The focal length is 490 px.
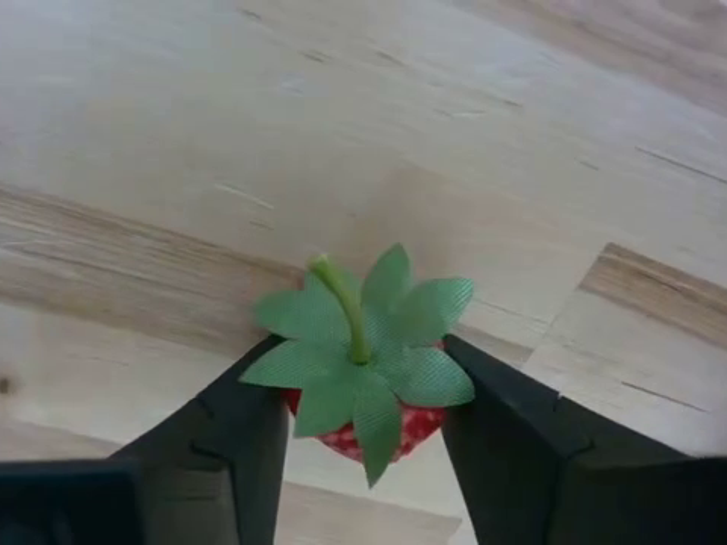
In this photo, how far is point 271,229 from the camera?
0.094 m

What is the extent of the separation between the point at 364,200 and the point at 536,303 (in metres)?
0.045

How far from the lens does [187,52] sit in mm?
79

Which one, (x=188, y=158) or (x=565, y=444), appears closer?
(x=565, y=444)

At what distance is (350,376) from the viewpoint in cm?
8.8

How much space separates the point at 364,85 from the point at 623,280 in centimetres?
6.9

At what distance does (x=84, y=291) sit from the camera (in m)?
0.094

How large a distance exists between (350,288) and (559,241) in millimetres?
44

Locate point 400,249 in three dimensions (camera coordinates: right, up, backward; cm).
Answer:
(0.7, 0.5, -9.9)

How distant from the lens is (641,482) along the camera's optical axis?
0.163ft

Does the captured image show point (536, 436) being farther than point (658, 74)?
No

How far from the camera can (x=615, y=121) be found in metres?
0.093

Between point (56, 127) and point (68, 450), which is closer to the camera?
point (56, 127)

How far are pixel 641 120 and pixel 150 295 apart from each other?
0.100 meters

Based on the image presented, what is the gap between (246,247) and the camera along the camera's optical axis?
0.095 meters

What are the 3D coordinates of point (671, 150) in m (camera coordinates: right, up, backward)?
(0.058, 0.023, -0.097)

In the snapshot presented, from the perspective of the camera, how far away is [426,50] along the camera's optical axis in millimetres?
84

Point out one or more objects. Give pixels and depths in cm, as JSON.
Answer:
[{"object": "red strawberry", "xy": [359, 371], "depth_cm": 8.9}]
